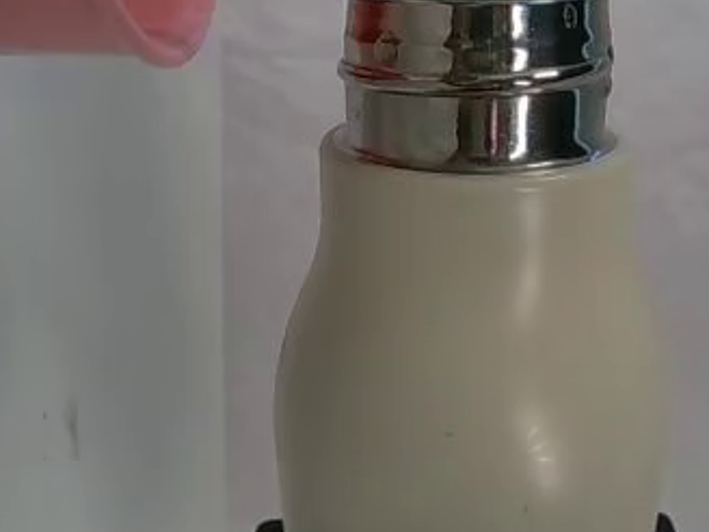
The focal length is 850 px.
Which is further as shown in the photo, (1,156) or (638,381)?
(1,156)

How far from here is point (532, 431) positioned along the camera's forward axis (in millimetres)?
129

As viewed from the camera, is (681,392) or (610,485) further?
(681,392)

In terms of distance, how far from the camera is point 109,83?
315mm

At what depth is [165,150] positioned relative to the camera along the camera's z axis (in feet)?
1.216

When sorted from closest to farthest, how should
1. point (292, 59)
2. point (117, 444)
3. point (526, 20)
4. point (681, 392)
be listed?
point (526, 20) → point (117, 444) → point (681, 392) → point (292, 59)

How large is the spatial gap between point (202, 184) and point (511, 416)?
0.314 meters

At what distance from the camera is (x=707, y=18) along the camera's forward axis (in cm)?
50.4

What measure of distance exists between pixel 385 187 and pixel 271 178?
0.398m

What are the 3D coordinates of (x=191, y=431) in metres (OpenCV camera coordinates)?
(-0.071, 0.072, 0.380)

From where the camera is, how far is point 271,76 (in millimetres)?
532

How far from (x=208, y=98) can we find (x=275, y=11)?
129mm

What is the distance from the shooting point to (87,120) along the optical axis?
0.973 feet

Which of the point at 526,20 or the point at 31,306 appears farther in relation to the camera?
the point at 31,306

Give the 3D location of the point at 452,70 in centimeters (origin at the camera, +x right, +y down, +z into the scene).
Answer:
(1.4, -2.8, 12.0)

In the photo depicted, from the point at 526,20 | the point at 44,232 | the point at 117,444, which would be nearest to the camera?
the point at 526,20

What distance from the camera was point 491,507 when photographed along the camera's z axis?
5.18 inches

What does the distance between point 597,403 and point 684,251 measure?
0.380 metres

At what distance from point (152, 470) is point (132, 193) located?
10.6cm

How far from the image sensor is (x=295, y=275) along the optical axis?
50.9cm

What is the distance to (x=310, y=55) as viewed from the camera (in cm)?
53.1

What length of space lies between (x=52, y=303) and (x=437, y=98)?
0.584 feet

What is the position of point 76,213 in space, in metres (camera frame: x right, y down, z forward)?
(-0.089, -0.017, 0.284)
